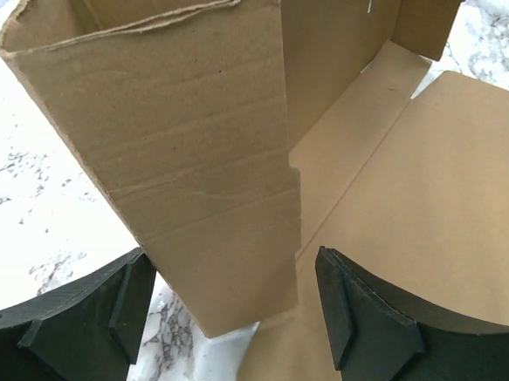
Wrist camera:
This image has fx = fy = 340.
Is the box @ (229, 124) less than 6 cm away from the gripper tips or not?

No.

